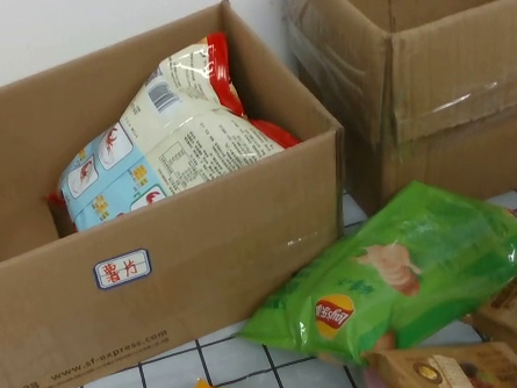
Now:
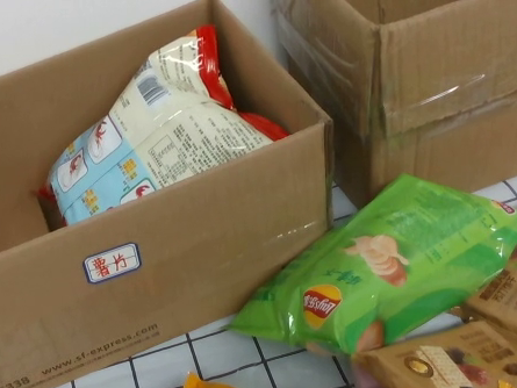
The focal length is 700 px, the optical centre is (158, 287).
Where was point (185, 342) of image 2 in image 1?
[194, 348]
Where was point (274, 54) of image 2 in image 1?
[285, 61]
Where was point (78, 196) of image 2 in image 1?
[88, 202]
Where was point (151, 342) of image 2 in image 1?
[161, 348]
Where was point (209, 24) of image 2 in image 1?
[220, 32]
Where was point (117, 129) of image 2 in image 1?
[128, 136]
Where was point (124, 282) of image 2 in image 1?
[135, 288]
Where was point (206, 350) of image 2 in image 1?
[215, 356]
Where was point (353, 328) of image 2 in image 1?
[366, 338]
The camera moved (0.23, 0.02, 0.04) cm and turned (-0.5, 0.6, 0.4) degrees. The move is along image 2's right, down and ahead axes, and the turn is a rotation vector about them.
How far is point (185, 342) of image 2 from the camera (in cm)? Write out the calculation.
In image 1: (194, 348)
Lens distortion: small
Without the rotation = (194, 348) rotated by (0.5, -0.6, -0.4) degrees = (187, 342)
Disparity in x = 187 - 185 = 2 px, too small to triangulate
Depth by eye ≈ 55.8 cm
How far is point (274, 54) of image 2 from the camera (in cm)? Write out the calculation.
In image 1: (285, 61)
Lens distortion: small
Without the rotation = (285, 61) rotated by (0.5, -0.6, -0.4) degrees = (276, 54)
Disparity in x = 276 - 274 = 2 px, too small to triangulate
Depth by eye ≈ 65.4 cm
